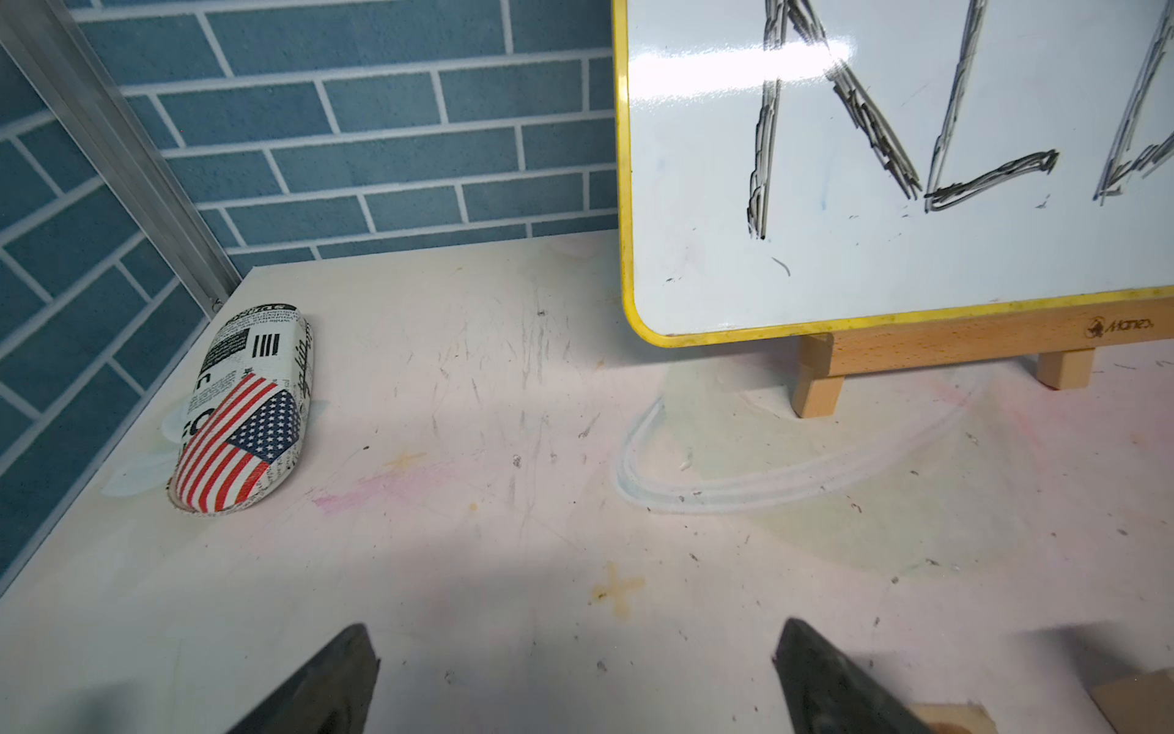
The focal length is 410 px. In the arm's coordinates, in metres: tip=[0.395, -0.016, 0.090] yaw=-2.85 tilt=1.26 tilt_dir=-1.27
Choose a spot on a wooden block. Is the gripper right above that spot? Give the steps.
Wooden block: at (1061, 370)
Where the gripper would land: (581, 706)
Gap right in the image ≈ 0.281 m
Gap up in the image ≈ 0.144 m
Image right, in the arm's axes = (cos(yaw), sin(yaw)) = (cos(-2.85), sin(-2.85)) = (-0.958, -0.287)
Image up, in the arm's axes = (-sin(yaw), cos(yaw)) = (0.287, -0.958)
Move = gap right × image right + gap up × image up = 0.281 × (-0.958, -0.287) + 0.144 × (0.287, -0.958) = (-0.228, -0.219) m
New position = tip + move = (0.395, -0.016) + (-0.228, -0.219) = (0.167, -0.235) m
Distance to move = √((-0.228)² + (-0.219)²) = 0.316 m
Lined up (within 0.02 m)? 0.316 ≥ 0.02, so no
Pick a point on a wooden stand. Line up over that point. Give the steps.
Wooden stand: at (1061, 334)
Where the gripper would land: (581, 706)
Gap right in the image ≈ 0.238 m
Gap up in the image ≈ 0.128 m
Image right, in the arm's axes = (cos(yaw), sin(yaw)) = (cos(-2.85), sin(-2.85)) = (-0.958, -0.287)
Image up, in the arm's axes = (-sin(yaw), cos(yaw)) = (0.287, -0.958)
Move = gap right × image right + gap up × image up = 0.238 × (-0.958, -0.287) + 0.128 × (0.287, -0.958) = (-0.191, -0.191) m
New position = tip + move = (0.395, -0.016) + (-0.191, -0.191) = (0.204, -0.207) m
Distance to move = √((-0.191)² + (-0.191)²) = 0.270 m
Already lined up (within 0.02 m)? 0.270 ≥ 0.02, so no
